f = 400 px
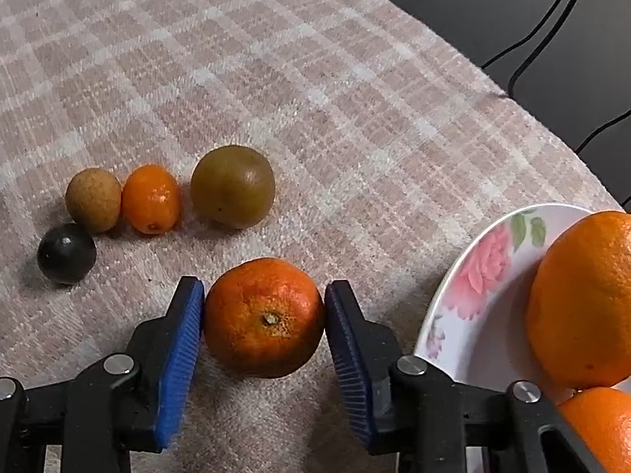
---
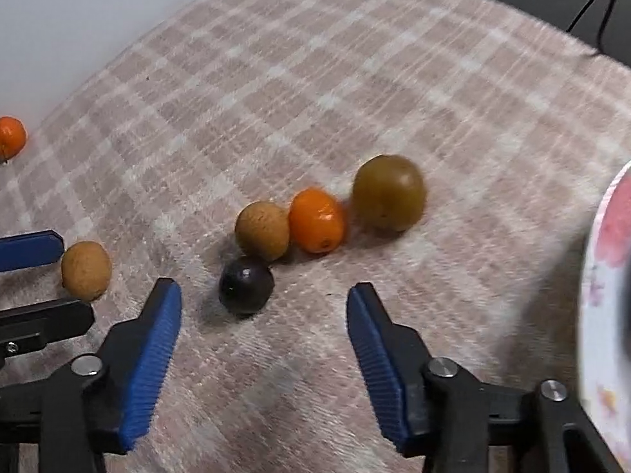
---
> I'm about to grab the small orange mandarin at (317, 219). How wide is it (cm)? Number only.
2.5
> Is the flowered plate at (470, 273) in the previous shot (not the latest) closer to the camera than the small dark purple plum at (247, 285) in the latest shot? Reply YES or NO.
YES
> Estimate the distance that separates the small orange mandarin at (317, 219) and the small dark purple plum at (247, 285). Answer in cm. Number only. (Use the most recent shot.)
4.0
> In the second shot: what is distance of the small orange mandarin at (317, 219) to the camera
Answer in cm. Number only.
16.4
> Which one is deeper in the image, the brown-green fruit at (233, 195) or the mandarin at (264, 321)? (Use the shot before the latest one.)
brown-green fruit
